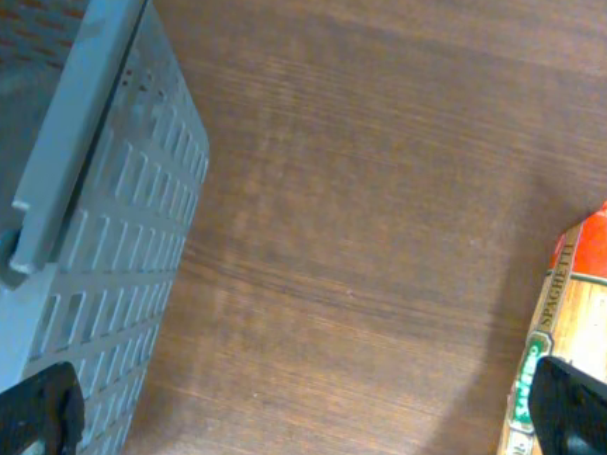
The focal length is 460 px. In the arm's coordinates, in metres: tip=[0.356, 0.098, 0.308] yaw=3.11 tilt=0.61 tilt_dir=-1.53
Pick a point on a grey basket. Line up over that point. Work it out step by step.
Grey basket: pixel (59, 117)
Going straight down, the gripper lands at: (327, 316)
Gap right in the picture ≈ -0.080 m
Gap up in the picture ≈ 0.074 m
Picture right, in the arm's axes = (cos(yaw), sin(yaw)) = (cos(3.11), sin(3.11)) = (-1.000, 0.032)
Picture up, in the arm's axes = (-sin(yaw), cos(yaw)) = (-0.032, -1.000)
Move = gap right × picture right + gap up × picture up = -0.080 × (-1.000, 0.032) + 0.074 × (-0.032, -1.000) = (0.078, -0.077) m
New position = tip + move = (0.356, 0.098) + (0.078, -0.077) = (0.434, 0.021) m
Distance to move = √(0.078² + (-0.077)²) = 0.110 m
Lined up already (within 0.02 m)? 0.110 ≥ 0.02, so no
